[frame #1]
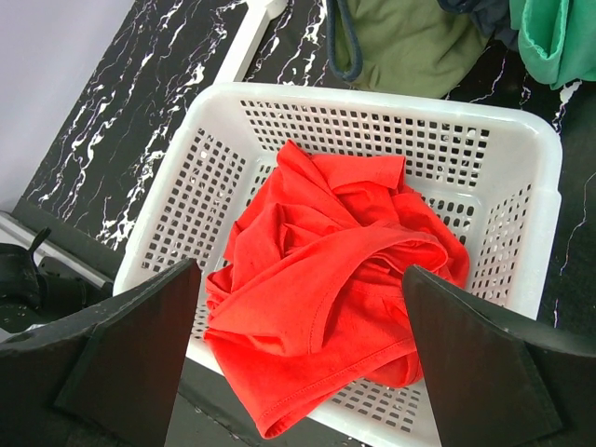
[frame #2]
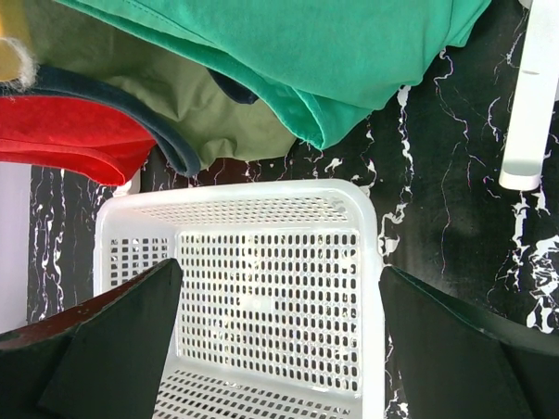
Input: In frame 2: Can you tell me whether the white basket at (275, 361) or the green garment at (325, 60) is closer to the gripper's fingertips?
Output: green garment
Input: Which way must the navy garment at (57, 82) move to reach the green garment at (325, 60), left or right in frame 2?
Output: right
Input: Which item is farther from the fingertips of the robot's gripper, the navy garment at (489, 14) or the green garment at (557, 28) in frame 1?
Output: navy garment
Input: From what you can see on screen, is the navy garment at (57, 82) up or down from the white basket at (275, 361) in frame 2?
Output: up
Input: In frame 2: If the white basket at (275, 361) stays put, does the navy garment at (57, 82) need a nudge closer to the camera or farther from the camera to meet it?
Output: farther
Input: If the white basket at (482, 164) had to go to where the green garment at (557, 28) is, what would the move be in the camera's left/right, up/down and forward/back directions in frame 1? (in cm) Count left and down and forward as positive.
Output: (-1.0, -7.9, -8.2)
